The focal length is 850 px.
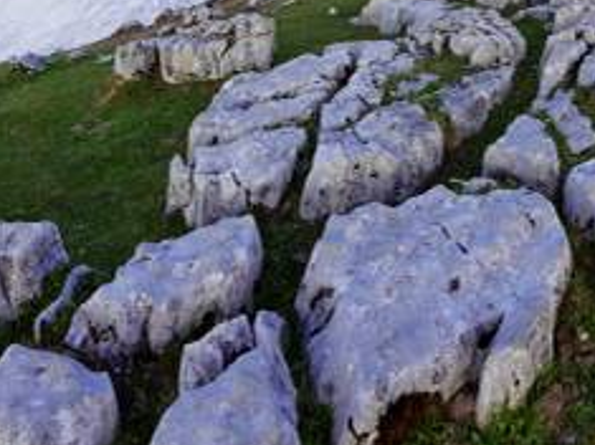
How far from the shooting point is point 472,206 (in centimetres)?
1617

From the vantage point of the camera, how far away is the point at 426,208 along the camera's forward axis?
648 inches

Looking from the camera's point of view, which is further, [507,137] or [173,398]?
[507,137]

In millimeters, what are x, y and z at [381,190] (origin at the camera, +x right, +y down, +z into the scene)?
(1815, -720, 18740)

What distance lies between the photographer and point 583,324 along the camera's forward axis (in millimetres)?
15092

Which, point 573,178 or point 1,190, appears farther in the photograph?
point 1,190

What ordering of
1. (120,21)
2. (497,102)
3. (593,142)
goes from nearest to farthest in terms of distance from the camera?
1. (593,142)
2. (497,102)
3. (120,21)

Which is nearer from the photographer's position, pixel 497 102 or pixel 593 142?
pixel 593 142

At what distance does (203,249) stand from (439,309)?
15.3 feet

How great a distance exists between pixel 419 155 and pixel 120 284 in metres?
7.51

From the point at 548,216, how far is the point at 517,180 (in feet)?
7.39

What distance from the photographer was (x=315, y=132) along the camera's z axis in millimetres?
20891

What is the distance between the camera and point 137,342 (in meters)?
15.1

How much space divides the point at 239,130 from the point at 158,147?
4.02m

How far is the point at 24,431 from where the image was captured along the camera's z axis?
1280cm

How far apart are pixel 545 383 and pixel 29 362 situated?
27.8 ft

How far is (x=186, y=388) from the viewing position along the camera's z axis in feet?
44.6

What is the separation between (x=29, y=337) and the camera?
16.3m

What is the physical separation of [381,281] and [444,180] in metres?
5.24

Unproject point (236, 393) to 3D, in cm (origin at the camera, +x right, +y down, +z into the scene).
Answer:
(-91, 251, 1269)

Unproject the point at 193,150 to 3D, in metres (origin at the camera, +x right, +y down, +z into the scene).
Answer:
(-2.58, -1.80, 20.87)

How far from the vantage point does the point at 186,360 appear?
13880 mm

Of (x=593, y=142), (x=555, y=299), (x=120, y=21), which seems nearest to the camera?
(x=555, y=299)
